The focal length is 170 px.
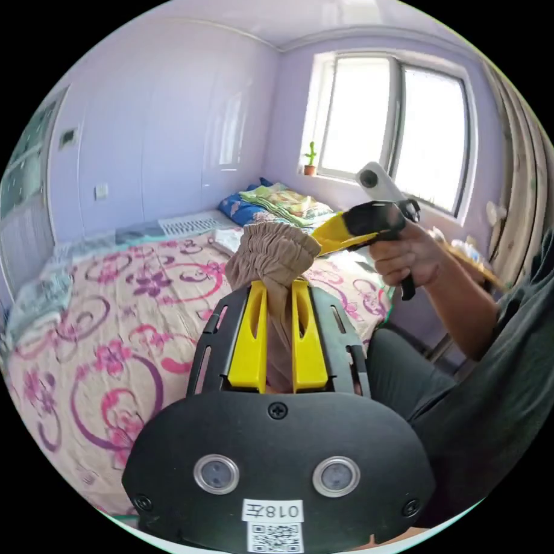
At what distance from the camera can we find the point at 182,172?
1.85 meters

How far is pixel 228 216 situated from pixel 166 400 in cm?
225.1

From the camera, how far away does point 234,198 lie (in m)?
2.16

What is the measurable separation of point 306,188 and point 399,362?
2.42 meters

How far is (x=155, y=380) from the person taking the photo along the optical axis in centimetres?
39.1

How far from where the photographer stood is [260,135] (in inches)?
90.71

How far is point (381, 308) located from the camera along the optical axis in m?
0.99

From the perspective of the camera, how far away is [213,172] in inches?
84.91

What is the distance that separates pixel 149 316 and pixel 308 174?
8.534 feet

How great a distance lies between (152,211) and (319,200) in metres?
2.31

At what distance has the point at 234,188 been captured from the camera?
2520 millimetres

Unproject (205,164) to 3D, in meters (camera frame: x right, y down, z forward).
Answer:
(-1.039, -1.616, 2.003)

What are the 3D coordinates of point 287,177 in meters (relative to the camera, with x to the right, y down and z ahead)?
(0.155, -1.587, 2.441)

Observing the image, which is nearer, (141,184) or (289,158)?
(141,184)

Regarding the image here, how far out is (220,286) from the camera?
3.032 feet

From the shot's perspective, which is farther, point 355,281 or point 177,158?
point 177,158

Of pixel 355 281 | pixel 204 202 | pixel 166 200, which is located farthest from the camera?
pixel 204 202

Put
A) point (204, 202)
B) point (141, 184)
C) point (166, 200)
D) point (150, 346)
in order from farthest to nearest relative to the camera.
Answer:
point (204, 202)
point (166, 200)
point (141, 184)
point (150, 346)

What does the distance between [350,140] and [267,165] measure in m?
1.46

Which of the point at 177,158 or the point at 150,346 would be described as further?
the point at 177,158

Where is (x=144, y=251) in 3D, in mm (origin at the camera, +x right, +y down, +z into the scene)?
(-1038, -201, 1083)

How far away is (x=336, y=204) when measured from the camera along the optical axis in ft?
6.83

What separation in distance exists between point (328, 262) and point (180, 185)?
7.084ft
